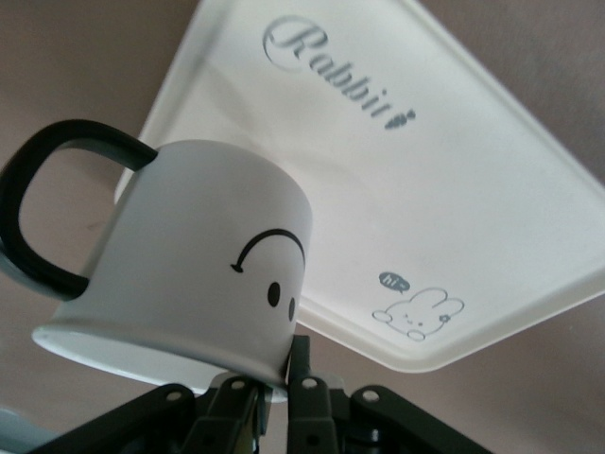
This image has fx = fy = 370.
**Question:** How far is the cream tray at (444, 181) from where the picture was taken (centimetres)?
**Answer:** 22.2 cm.

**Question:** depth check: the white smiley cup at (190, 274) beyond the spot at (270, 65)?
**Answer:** No.

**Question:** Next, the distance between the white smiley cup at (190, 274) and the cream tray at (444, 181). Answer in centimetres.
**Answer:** 16.9 cm.

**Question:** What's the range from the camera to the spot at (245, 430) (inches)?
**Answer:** 3.8 in.

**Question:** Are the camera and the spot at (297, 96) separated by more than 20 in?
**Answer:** No.

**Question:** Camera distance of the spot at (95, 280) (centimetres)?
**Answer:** 10.5 cm.

